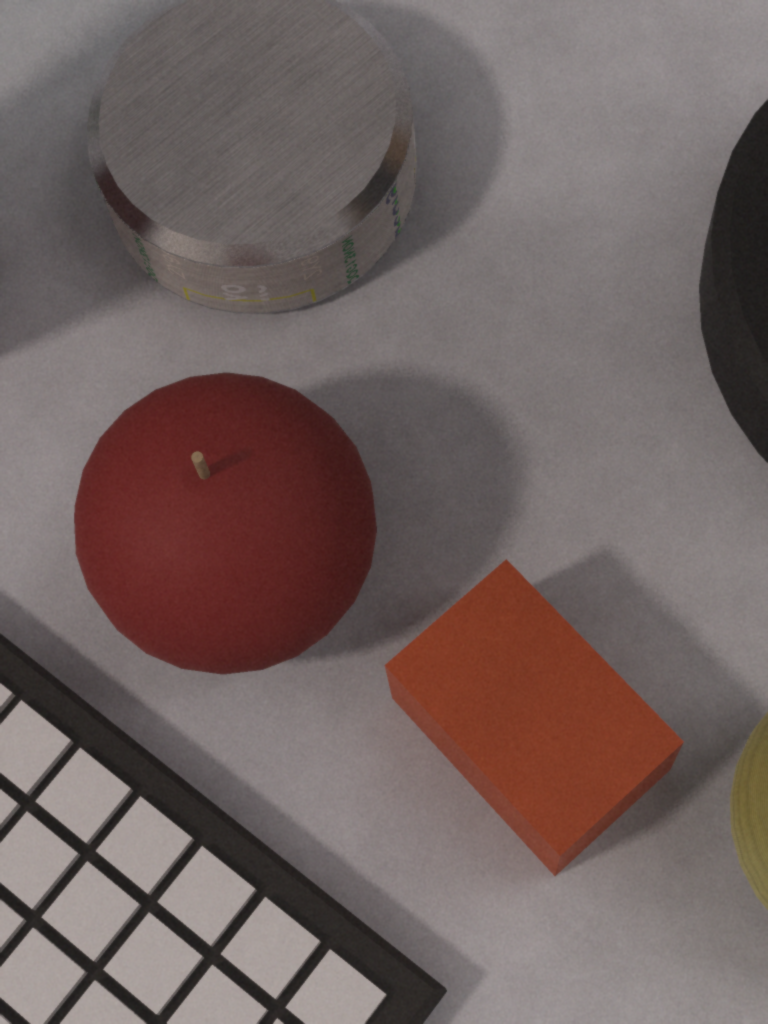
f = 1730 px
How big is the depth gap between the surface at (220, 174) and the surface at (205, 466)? 0.066 m
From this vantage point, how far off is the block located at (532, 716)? 0.390 m
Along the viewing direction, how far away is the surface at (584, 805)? 0.382 m
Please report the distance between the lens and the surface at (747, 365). 0.416 m
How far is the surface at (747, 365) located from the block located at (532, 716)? 0.101 m
